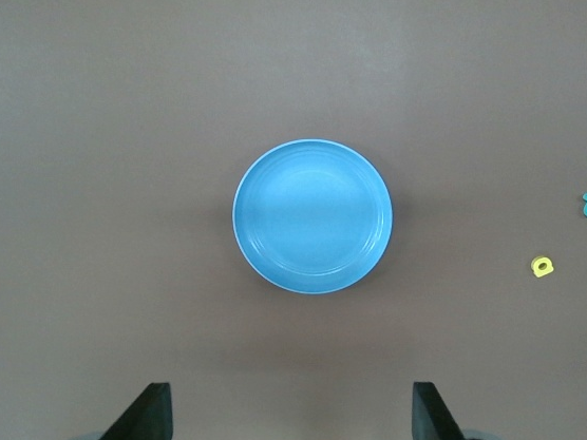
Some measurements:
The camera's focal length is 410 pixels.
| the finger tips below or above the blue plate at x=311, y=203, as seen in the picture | below |
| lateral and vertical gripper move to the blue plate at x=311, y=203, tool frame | 1 mm right, 73 mm up |
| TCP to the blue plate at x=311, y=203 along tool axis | 363 mm |
